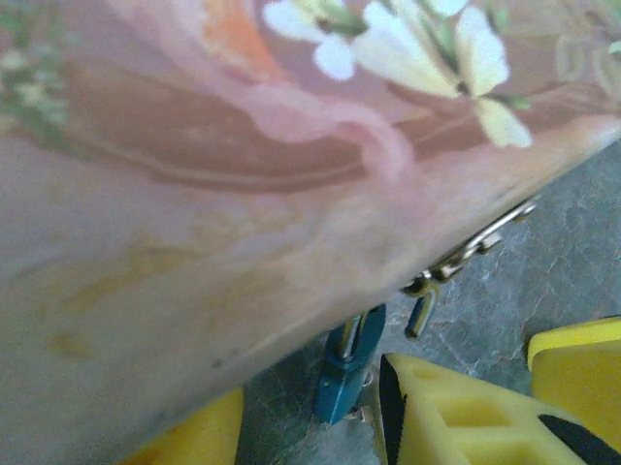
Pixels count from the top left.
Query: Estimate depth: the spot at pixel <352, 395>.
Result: Approx. 10.6 centimetres.
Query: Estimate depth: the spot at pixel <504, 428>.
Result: Approx. 6.0 centimetres.
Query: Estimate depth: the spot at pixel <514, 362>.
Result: Approx. 15.0 centimetres.
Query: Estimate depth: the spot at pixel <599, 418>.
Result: Approx. 9.6 centimetres.
